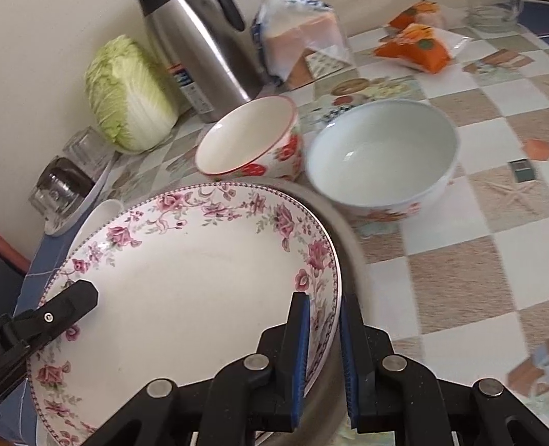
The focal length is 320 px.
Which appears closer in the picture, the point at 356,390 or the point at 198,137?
the point at 356,390

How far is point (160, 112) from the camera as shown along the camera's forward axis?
502 mm

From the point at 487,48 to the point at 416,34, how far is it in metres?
0.110

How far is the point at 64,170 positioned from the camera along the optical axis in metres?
0.530

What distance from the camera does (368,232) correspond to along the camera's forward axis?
245 millimetres

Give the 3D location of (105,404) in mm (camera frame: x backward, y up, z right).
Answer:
(-153, -111, -110)

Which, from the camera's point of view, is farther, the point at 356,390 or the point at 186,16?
the point at 186,16

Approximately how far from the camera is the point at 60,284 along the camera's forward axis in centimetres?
17.7

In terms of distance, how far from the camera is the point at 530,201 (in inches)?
7.26

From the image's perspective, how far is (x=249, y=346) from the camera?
152mm

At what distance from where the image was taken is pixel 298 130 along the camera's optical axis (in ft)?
0.948

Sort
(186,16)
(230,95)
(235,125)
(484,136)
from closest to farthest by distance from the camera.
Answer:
1. (484,136)
2. (235,125)
3. (186,16)
4. (230,95)

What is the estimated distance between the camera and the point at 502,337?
0.148m

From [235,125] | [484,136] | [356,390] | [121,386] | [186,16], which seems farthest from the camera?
[186,16]

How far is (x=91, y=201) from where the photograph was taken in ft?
1.894

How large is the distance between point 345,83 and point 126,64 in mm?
349

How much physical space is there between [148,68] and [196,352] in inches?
18.86

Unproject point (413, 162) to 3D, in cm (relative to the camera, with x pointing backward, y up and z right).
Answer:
(-22.6, 4.7, 10.7)

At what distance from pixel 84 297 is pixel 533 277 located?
0.290 metres

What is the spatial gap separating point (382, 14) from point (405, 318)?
0.524 m

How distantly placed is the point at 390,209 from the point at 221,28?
15.69 inches

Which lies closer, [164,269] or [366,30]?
[164,269]

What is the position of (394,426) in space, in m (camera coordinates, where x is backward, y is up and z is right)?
(-0.061, -0.050, 0.027)
